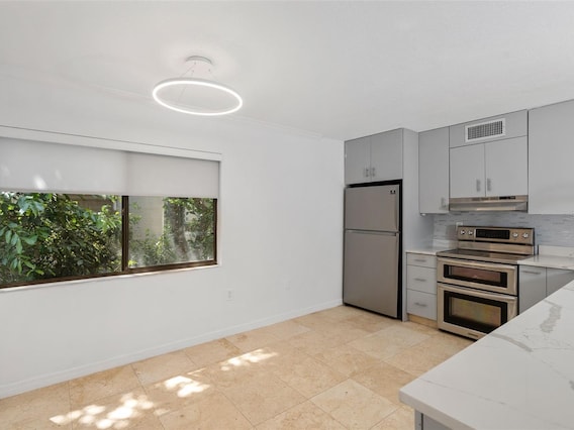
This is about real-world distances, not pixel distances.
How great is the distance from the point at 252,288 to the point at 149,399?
1560mm

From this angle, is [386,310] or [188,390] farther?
[386,310]

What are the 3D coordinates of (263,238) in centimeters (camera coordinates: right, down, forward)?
(-28, 27, 374)

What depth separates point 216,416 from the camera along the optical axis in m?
2.12

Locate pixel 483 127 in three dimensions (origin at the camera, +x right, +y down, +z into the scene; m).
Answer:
(2.07, -0.92, 3.45)

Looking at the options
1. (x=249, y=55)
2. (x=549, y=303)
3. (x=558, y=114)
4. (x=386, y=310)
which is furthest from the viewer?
(x=386, y=310)

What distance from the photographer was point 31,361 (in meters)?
2.39

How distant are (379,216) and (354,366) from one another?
74.5 inches

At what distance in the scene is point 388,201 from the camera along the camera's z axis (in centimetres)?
395

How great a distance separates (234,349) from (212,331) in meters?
0.36

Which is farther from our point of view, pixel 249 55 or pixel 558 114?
pixel 558 114

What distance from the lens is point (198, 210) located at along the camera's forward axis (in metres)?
3.37

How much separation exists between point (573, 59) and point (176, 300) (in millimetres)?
3606

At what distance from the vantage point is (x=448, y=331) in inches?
138

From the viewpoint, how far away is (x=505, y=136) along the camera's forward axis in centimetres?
330

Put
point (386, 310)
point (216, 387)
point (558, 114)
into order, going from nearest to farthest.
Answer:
point (216, 387), point (558, 114), point (386, 310)

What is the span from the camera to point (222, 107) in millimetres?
3067

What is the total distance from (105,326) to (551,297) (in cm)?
311

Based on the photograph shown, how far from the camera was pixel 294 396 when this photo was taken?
2.35m

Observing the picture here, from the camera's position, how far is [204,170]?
3286mm

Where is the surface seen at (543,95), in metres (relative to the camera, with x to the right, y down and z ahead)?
(2.19, -1.02, 2.80)

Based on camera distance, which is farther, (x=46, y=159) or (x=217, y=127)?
(x=217, y=127)

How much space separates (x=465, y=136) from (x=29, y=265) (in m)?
4.29
